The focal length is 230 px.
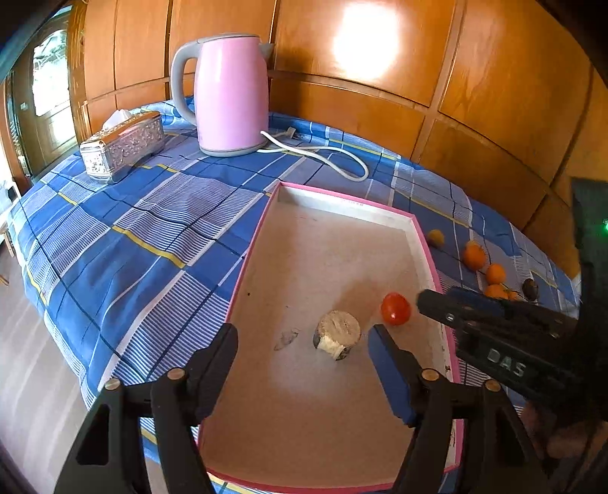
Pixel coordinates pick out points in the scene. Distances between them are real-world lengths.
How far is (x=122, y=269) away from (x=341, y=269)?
0.784 feet

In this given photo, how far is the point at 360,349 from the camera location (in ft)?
0.607

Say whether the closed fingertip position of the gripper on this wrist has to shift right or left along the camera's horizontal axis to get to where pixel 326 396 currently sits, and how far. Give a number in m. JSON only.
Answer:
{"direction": "right", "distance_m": 0.019}

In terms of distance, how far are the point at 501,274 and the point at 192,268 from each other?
41.7cm

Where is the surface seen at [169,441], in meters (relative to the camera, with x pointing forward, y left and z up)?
(0.042, 0.036, -0.048)

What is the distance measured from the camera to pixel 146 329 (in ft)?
0.533

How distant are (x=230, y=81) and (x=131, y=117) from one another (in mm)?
234

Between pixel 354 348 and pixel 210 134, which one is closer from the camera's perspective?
pixel 354 348

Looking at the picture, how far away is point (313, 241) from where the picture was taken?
0.260m

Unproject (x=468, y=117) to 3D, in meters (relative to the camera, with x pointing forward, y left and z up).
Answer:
(0.330, -0.362, 0.319)

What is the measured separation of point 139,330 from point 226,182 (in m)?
0.248

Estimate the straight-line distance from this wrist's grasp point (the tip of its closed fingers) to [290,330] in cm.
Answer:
6.1

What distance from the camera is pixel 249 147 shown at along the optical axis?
1.288 feet

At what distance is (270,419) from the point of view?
0.139 metres

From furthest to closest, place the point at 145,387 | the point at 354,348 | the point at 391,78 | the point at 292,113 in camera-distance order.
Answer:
the point at 292,113
the point at 391,78
the point at 354,348
the point at 145,387

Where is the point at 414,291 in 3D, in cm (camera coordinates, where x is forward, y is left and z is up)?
(23.5, -12.3, -2.9)

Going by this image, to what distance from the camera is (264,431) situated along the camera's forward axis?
5.19 inches

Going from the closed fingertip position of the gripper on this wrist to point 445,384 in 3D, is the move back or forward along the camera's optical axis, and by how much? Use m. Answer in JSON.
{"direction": "back", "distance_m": 0.066}

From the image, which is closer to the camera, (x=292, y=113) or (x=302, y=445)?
(x=302, y=445)

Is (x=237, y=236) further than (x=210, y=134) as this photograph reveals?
No

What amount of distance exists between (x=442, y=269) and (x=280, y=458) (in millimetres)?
289

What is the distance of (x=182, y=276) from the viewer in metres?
0.207

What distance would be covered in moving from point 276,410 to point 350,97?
56.1 cm

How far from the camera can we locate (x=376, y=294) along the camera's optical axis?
0.738ft

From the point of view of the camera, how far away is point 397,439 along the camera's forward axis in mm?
134

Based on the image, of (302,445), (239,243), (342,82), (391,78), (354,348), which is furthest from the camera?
(342,82)

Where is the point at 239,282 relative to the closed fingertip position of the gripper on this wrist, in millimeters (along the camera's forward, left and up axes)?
(48, 48, 21)
